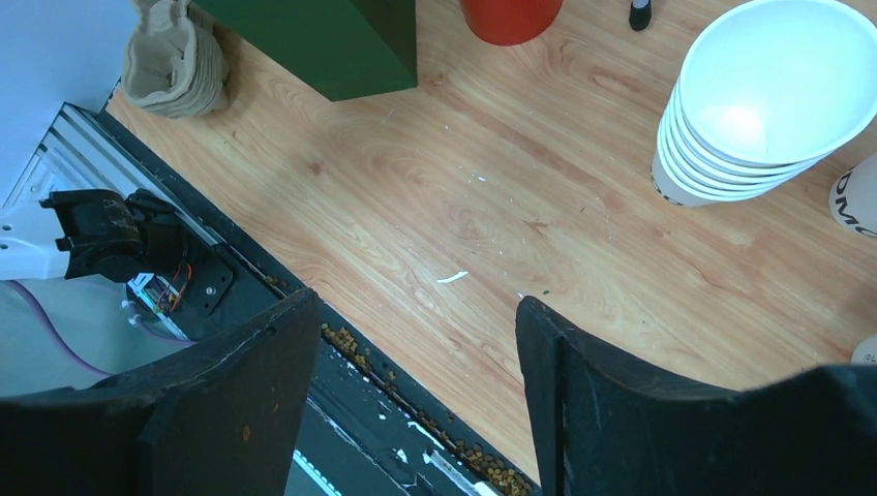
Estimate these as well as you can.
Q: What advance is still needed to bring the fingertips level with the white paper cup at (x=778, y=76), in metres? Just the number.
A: 0.130
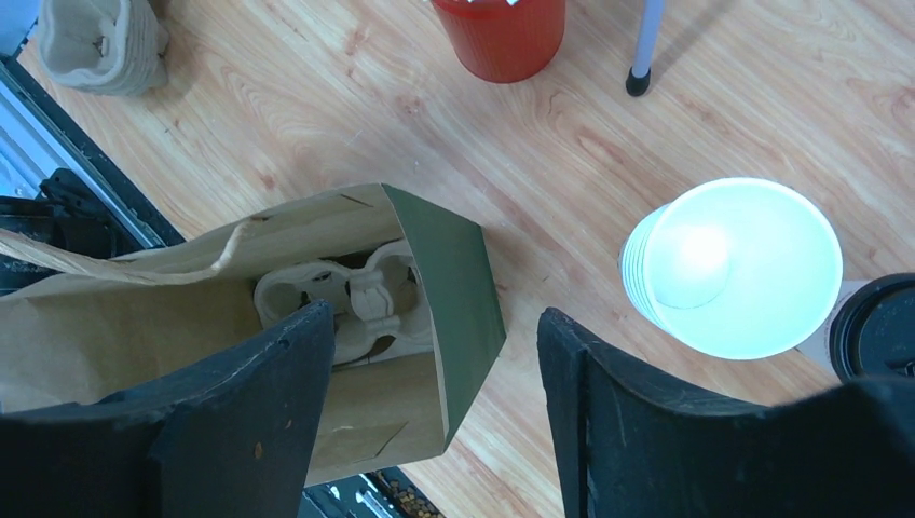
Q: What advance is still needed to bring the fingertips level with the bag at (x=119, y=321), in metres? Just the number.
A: 0.066
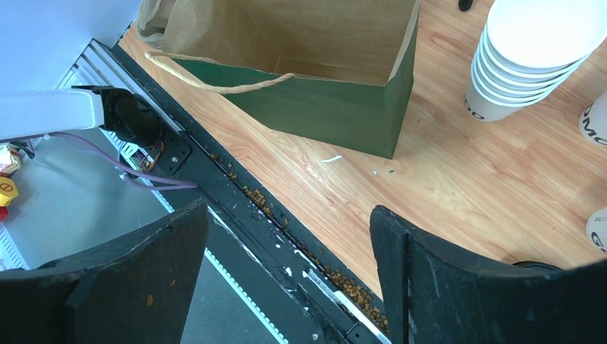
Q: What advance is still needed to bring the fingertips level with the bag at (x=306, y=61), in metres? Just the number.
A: 0.353
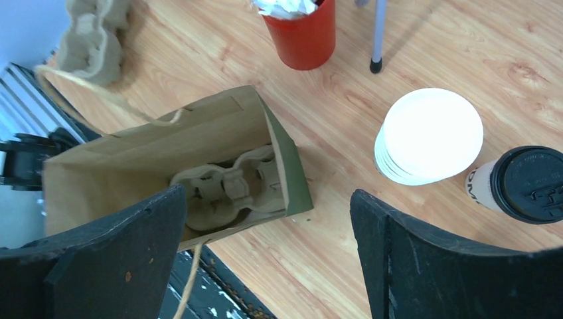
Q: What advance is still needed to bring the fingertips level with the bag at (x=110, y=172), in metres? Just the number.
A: 0.115
